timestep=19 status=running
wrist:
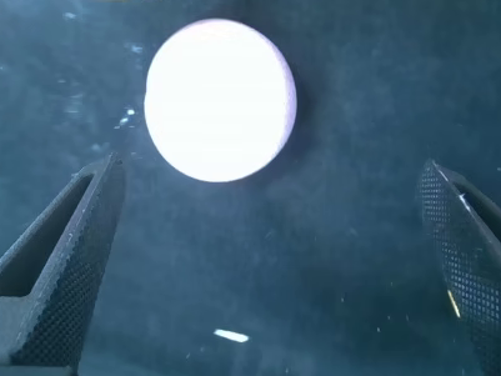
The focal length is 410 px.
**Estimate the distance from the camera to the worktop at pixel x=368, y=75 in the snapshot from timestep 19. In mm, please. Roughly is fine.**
188

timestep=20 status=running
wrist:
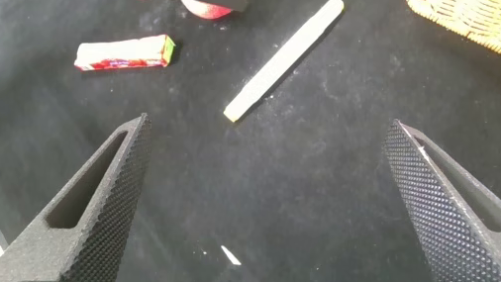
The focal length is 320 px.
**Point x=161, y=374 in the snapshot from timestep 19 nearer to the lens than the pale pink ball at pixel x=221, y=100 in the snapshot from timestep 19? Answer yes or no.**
No

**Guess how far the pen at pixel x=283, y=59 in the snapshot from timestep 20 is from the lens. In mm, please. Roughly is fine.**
313

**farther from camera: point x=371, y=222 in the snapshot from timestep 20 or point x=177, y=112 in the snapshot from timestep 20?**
point x=177, y=112 in the snapshot from timestep 20

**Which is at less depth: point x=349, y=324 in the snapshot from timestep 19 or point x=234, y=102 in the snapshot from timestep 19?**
point x=234, y=102 in the snapshot from timestep 19

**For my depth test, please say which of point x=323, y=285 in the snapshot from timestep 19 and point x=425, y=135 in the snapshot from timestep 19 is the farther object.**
point x=323, y=285 in the snapshot from timestep 19

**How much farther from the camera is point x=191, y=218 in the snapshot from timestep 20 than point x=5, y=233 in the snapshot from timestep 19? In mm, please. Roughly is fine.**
44

